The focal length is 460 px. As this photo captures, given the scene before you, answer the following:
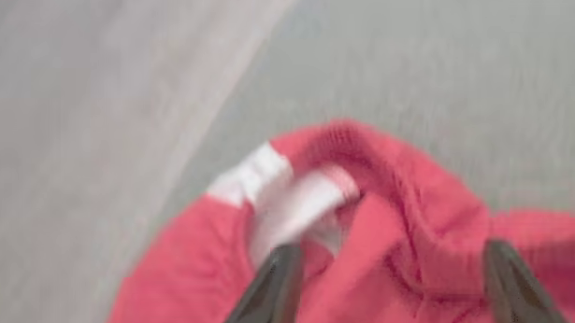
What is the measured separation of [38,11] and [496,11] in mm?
975

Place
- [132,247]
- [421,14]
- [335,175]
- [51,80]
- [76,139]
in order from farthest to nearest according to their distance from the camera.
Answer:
[51,80] > [76,139] > [132,247] > [421,14] > [335,175]

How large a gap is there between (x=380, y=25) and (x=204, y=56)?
63.2 cm

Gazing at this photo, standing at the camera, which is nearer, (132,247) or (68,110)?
(132,247)

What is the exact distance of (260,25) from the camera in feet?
2.917

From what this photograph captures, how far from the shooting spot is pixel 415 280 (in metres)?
0.134

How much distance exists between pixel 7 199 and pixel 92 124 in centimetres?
16.1

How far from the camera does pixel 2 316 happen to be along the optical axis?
631mm

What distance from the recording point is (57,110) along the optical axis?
84.1cm

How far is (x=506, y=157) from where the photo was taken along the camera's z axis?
7.48 inches

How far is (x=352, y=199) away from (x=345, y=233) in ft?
0.040

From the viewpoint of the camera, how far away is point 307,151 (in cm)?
16.3

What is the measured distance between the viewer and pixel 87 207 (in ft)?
2.334

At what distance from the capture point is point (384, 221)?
14.2 centimetres

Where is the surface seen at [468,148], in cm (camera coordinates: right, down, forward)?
(8.1, -0.7, 19.8)

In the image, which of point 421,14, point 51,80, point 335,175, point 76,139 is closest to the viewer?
point 335,175

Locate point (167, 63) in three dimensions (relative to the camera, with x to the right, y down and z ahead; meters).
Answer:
(-0.198, -0.165, 0.868)

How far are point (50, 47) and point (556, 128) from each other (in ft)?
3.082

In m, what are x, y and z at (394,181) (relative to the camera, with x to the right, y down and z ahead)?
(0.034, 0.006, 0.146)

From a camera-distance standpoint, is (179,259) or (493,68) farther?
(493,68)

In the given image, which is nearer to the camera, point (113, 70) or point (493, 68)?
point (493, 68)

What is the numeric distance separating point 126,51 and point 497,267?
89.9 cm

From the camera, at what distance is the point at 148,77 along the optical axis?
2.805 ft
